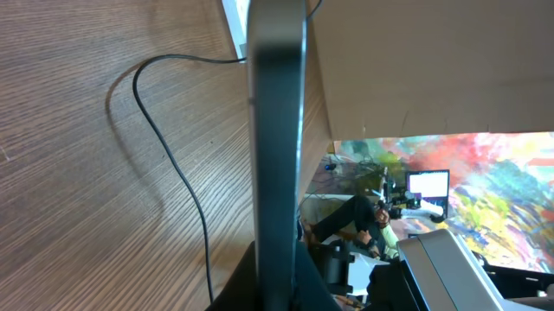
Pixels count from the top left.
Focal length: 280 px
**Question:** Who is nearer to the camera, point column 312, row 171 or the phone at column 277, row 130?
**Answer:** the phone at column 277, row 130

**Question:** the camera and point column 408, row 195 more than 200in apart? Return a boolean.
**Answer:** false

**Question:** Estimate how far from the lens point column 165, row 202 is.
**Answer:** about 33.1cm

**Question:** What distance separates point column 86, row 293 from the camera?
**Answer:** about 25.1cm

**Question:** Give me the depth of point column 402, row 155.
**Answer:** about 219.9cm

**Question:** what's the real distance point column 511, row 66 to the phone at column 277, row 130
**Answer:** about 84.5cm

